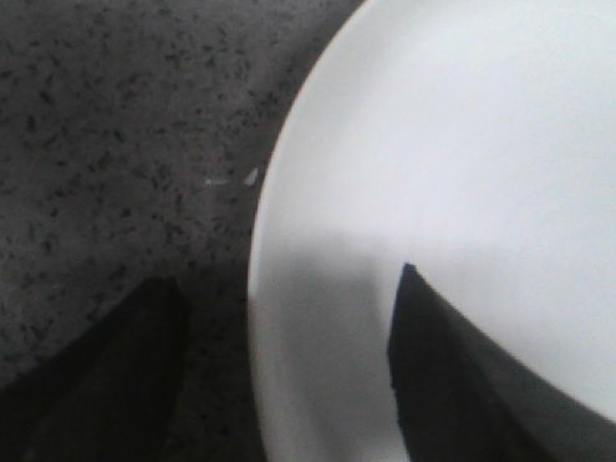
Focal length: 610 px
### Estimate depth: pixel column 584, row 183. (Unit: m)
I'd estimate 0.164 m.

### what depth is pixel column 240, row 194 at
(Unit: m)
Around 0.141 m.

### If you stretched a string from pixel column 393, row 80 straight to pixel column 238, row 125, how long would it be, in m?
Just about 0.039 m.

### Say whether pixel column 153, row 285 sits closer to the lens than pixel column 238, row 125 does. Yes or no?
Yes.

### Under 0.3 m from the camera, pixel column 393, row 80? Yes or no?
Yes.

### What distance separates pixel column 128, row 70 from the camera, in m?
The camera is 0.135 m from pixel column 128, row 70.

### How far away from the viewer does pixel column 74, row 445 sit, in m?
0.083 m from the camera.

